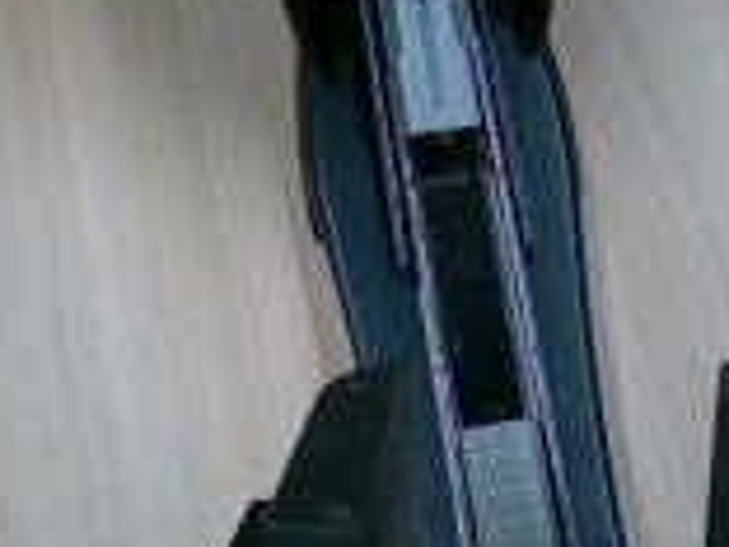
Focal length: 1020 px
The range from the camera to the spot at pixel (170, 367) is 20.2cm.
The magazine located at (474, 292) is at a depth of 16.4cm.
The spot at pixel (371, 268) lies at roughly 19.3cm from the camera.
The segment joining the spot at pixel (721, 320) and the magazine located at (474, 292) has a length of 6.0cm.
